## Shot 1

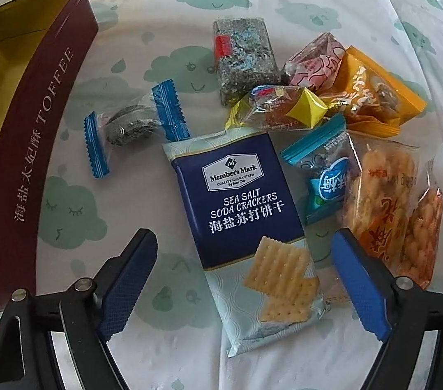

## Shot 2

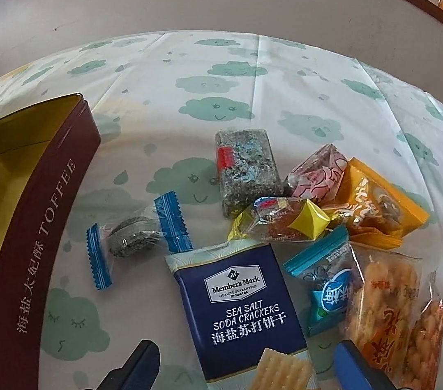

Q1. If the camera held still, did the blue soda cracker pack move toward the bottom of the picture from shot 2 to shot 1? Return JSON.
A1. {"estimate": "no"}

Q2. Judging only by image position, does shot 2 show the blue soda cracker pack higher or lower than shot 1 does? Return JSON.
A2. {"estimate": "lower"}

